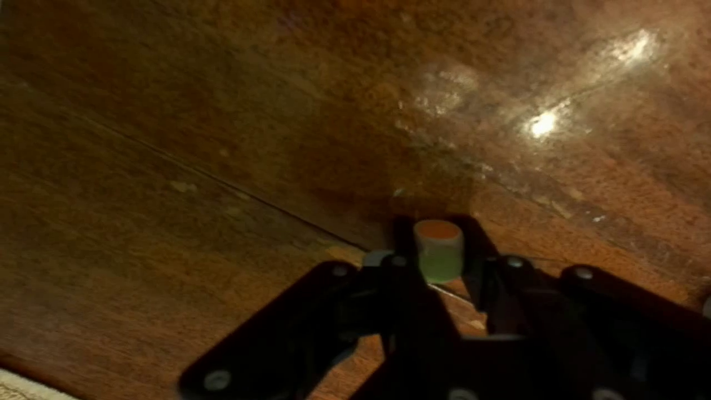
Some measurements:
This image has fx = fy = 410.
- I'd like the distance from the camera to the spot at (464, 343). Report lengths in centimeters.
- 8.7 centimeters.
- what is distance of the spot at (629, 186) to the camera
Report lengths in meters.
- 0.167 meters.
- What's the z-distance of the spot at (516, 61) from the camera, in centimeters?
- 14.5 centimeters.
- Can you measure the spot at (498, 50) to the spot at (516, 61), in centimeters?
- 0.8 centimeters.
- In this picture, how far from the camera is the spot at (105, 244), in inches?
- 6.5 inches.
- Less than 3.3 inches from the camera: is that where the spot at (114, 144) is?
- No.
